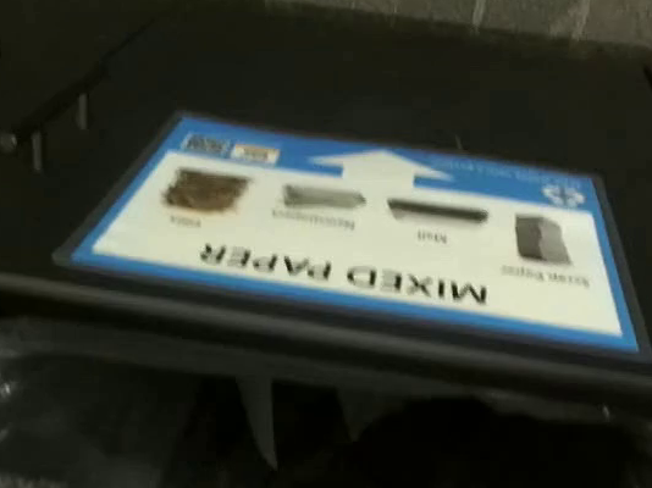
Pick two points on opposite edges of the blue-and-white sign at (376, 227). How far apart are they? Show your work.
Actual size ≈ 29.1 cm
Edges: (123, 186), (625, 268)
Apparent size = sqrt((625 - 123)^2 + (268 - 186)^2) = 509 px
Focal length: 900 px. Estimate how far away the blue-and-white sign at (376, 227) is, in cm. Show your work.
Depth = focal length * actual size / apparent size = 900 * 29.1 / 509 = 51.5 cm
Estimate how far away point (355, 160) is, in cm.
59.6
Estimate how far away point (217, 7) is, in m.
0.896
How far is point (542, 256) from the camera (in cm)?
50.2
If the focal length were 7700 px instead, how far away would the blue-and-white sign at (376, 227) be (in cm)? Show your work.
Depth = focal length * actual size / apparent size = 7700 * 29.1 / 509 = 440.2 cm
